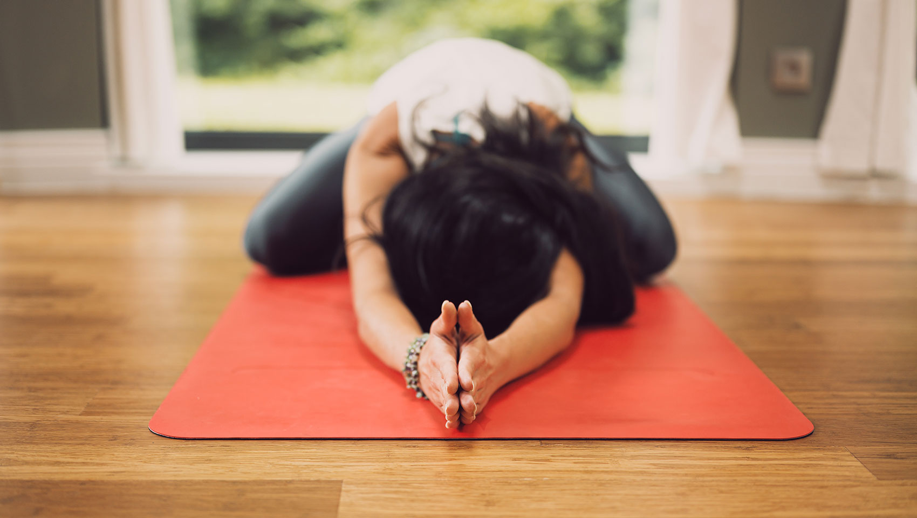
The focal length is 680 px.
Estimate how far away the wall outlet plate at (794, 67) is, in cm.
292.4
